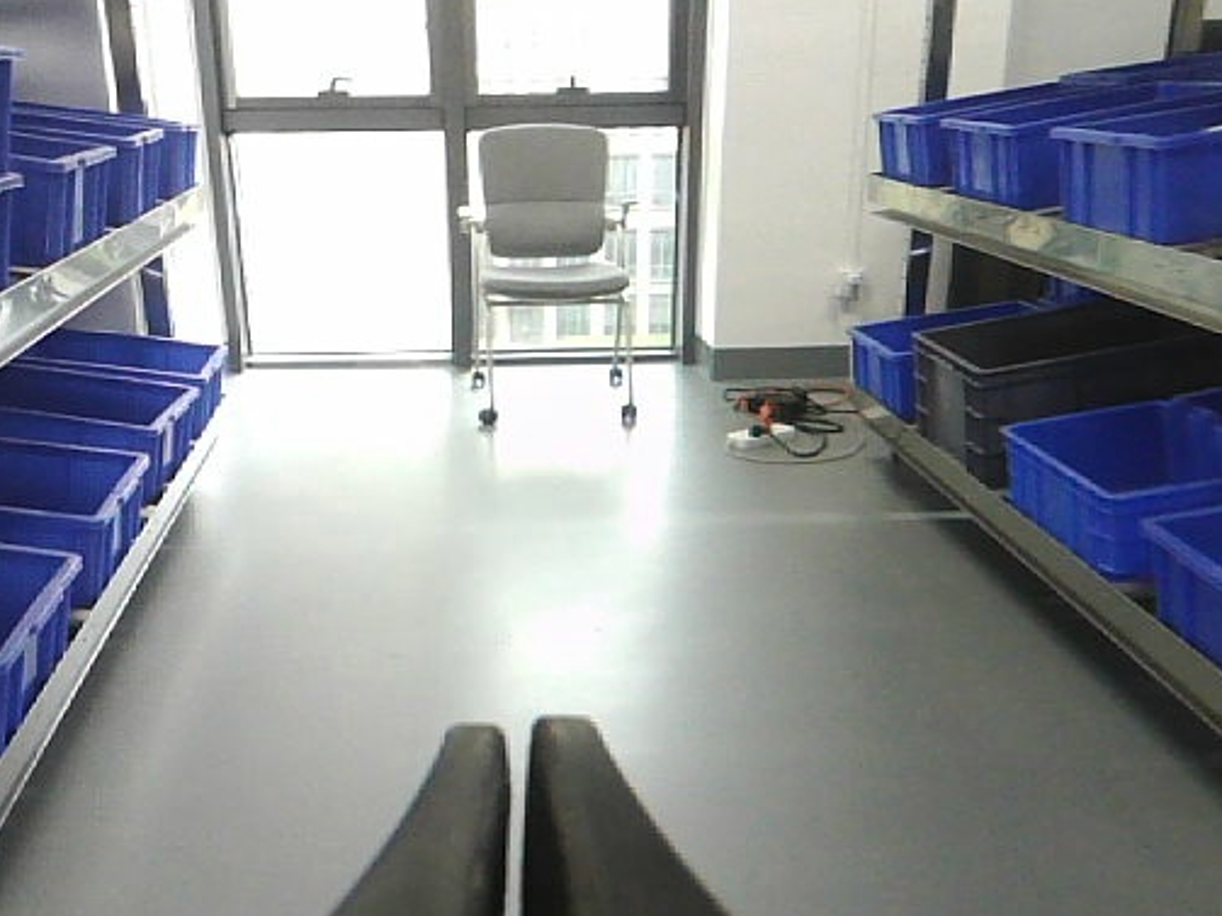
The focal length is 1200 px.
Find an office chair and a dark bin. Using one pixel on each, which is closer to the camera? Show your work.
Office chair: pixel (552, 227), depth ≈ 393.9 cm
Dark bin: pixel (1038, 372), depth ≈ 236.7 cm
Comparison: 236.7 < 393.9
Closer: dark bin
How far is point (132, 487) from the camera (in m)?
2.048
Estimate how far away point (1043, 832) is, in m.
1.684
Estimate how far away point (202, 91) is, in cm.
412.0
